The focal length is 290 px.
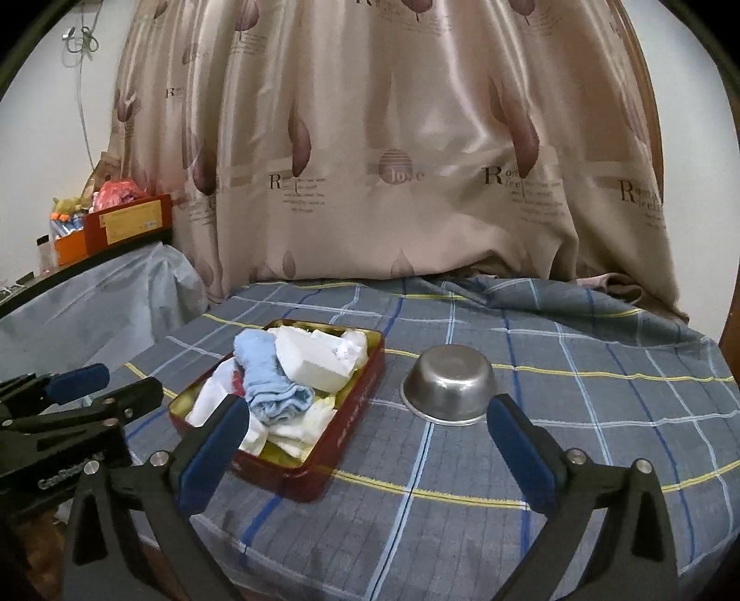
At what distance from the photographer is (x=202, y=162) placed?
23.36 inches

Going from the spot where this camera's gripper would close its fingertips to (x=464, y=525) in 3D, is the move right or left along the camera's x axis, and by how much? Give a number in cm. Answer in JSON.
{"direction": "right", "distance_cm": 7.5}

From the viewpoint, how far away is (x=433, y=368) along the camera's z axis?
1.028ft

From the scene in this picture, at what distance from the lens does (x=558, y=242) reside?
16.15 inches

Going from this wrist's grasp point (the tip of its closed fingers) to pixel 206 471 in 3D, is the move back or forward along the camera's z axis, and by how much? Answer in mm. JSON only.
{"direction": "back", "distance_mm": 61}

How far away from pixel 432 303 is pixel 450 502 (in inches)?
16.37

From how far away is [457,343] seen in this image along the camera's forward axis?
0.435 meters

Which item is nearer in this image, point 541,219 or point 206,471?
point 206,471

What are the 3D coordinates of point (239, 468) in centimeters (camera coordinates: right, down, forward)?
(-11.5, 13.7, 20.8)

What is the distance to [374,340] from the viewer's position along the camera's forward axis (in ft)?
1.240

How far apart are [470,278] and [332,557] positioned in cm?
53.7

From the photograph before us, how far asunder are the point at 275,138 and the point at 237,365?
58.1cm

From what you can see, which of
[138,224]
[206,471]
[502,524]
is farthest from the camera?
[138,224]

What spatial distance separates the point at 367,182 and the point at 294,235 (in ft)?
0.721

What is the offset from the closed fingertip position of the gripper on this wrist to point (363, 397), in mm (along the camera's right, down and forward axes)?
(-7, 55, 174)

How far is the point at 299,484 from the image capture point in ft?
0.625

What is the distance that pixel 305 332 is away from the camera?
392 mm

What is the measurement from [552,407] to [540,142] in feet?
1.258

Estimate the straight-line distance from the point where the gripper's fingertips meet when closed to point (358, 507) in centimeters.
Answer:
14.2

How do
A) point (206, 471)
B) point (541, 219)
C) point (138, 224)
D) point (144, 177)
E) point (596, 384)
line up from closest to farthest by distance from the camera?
1. point (206, 471)
2. point (596, 384)
3. point (541, 219)
4. point (138, 224)
5. point (144, 177)

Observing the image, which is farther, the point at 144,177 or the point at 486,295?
the point at 144,177

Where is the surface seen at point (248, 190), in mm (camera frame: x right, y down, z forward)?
(-318, -326, 652)

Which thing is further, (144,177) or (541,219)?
(144,177)

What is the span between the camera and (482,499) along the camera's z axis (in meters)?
0.191

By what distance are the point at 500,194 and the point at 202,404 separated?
59.9 cm

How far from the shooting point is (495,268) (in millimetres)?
545

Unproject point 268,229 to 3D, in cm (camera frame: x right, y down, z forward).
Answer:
(-27.2, -23.0, 71.5)
